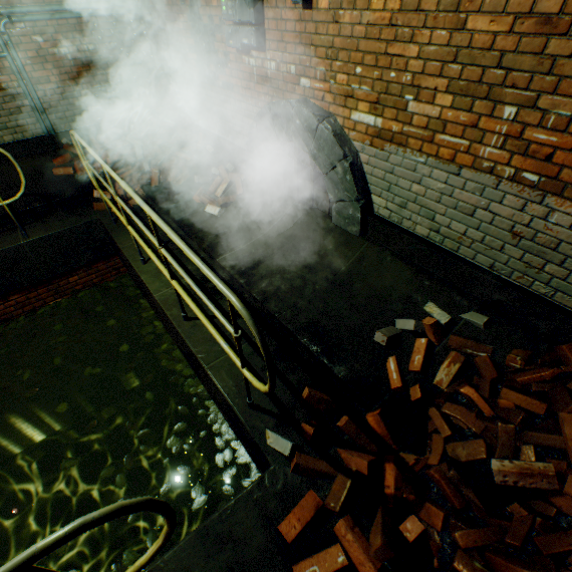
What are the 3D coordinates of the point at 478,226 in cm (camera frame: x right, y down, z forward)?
(161, -50, 275)

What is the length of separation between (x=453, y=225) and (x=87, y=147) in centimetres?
391

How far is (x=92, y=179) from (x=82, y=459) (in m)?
5.93

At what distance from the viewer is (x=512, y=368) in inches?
99.9

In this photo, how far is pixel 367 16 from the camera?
9.03 feet

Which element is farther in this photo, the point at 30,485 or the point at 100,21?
the point at 30,485

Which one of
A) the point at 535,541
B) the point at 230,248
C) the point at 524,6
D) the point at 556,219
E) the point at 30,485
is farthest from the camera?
the point at 30,485

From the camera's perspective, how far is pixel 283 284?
11.8 ft

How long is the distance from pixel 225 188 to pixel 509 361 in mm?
4192

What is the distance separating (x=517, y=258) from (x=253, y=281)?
247 cm

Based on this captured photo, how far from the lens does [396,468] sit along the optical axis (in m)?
2.21

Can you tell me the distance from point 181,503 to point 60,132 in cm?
749

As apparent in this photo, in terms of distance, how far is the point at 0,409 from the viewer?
5731mm

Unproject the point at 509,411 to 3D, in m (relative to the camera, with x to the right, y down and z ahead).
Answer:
(1.61, 0.91, 2.32)

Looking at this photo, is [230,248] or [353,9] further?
[230,248]

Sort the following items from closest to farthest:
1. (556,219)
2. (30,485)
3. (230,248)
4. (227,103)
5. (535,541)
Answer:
1. (535,541)
2. (556,219)
3. (230,248)
4. (227,103)
5. (30,485)

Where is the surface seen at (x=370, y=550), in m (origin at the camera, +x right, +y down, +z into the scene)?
(0.51, 1.59, 1.89)

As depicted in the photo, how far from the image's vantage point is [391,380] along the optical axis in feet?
8.70

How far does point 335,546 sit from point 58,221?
5586 mm

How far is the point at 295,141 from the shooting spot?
12.6 ft

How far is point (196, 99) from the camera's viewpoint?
5732mm

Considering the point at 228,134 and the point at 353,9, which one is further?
the point at 228,134

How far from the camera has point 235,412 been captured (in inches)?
105
